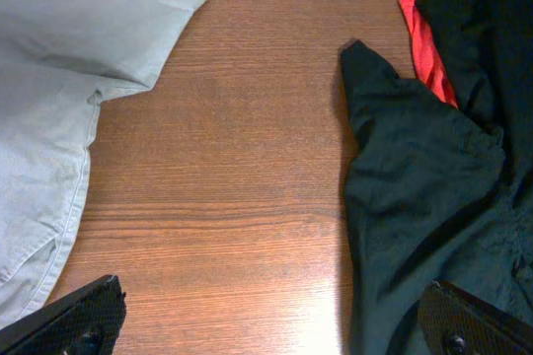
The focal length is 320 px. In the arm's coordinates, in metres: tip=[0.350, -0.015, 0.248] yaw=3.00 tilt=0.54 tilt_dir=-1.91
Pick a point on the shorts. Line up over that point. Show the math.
Shorts: at (18, 148)
Going straight down, the gripper lands at: (244, 232)
Gap right in the picture ≈ -0.241 m
Gap up in the picture ≈ 0.087 m
Picture right, in the arm's axes = (cos(yaw), sin(yaw)) = (cos(3.00), sin(3.00)) = (-0.990, 0.141)
Picture up, in the arm's axes = (-sin(yaw), cos(yaw)) = (-0.141, -0.990)
Move = gap right * picture right + gap up * picture up = -0.241 * (-0.990, 0.141) + 0.087 * (-0.141, -0.990) = (0.226, -0.120) m
Goal = tip + move = (0.350, -0.015) + (0.226, -0.120) = (0.576, -0.135) m
Length of the move = sqrt(0.226^2 + (-0.120)^2) = 0.256 m
Already lined up (within 0.02 m)? 0.256 >= 0.02, so no
